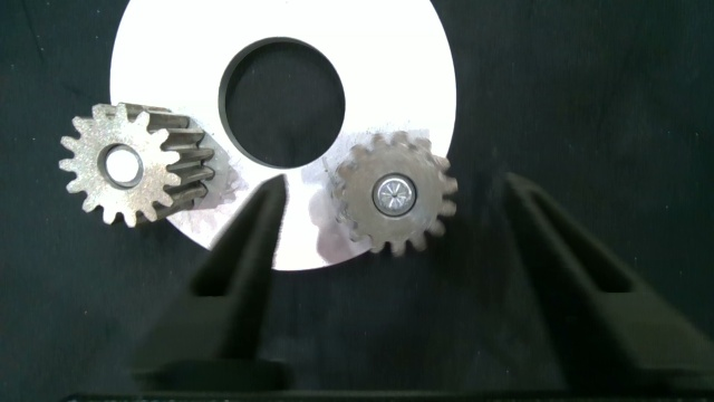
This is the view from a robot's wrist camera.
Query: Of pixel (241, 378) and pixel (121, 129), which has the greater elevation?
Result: Pixel (241, 378)
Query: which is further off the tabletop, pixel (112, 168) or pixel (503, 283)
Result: Pixel (112, 168)
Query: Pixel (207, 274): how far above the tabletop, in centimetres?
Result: Around 7.5 centimeters
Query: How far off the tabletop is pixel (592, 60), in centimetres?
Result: Around 0.0 centimeters
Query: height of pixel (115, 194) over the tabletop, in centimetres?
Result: Around 3.6 centimeters
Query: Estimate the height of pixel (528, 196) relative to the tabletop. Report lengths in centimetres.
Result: Around 4.4 centimeters
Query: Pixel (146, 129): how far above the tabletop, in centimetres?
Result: Around 3.5 centimeters
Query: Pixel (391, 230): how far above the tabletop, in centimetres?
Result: Around 3.5 centimeters
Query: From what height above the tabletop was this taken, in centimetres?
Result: Around 15.3 centimeters
